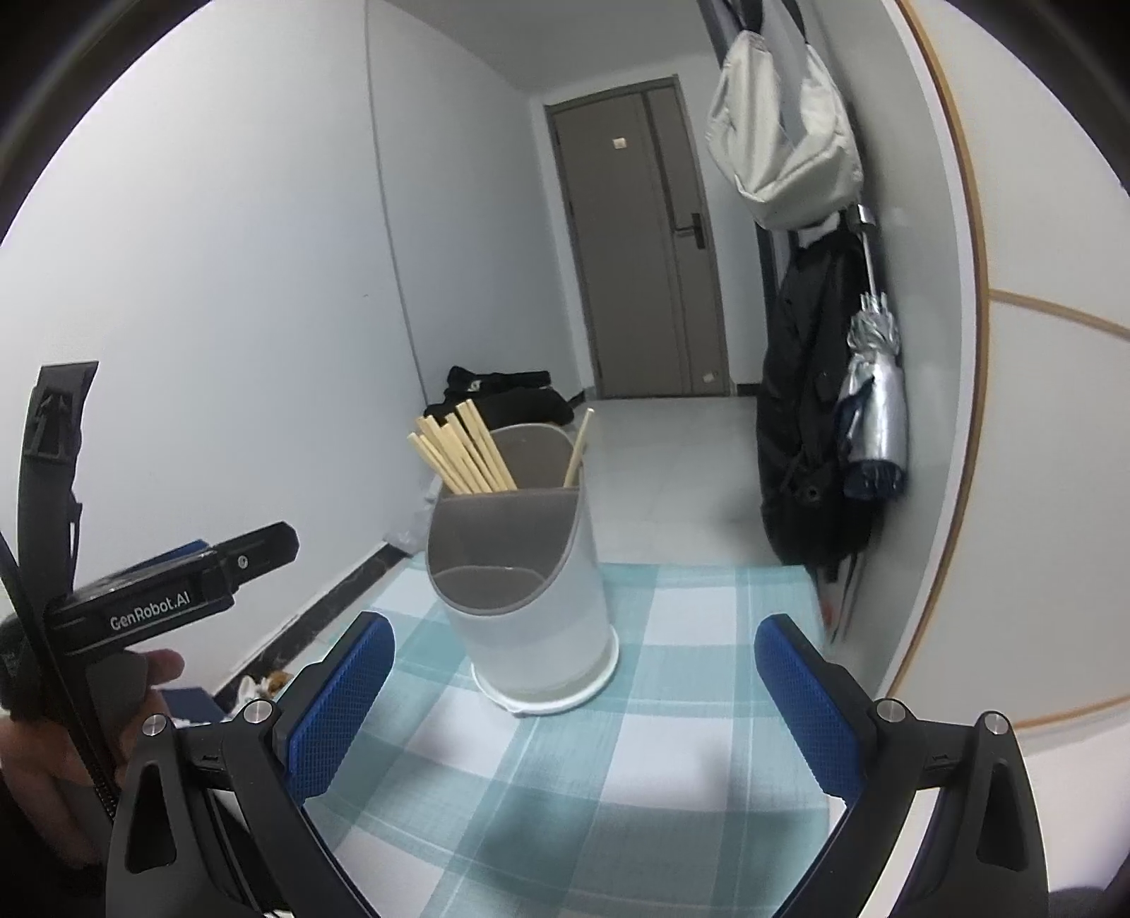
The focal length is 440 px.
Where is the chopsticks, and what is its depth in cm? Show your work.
Location: (463, 452)
Endpoints: (434, 470), (493, 440)
Size in the image = sqrt((493 - 434)^2 + (470 - 440)^2) = 66 px
True size ≈ 4.8 cm
Depth = focal length * true size / size in the image = 440 * 4.8 / 66 = 32.0 cm
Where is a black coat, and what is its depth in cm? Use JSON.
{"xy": [806, 424], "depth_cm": 47.0}
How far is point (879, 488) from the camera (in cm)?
38.8
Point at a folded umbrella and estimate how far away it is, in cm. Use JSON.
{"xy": [873, 396], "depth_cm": 37.1}
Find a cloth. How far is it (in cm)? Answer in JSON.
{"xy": [671, 707], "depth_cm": 27.0}
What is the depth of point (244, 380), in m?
0.83
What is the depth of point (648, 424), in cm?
219.7
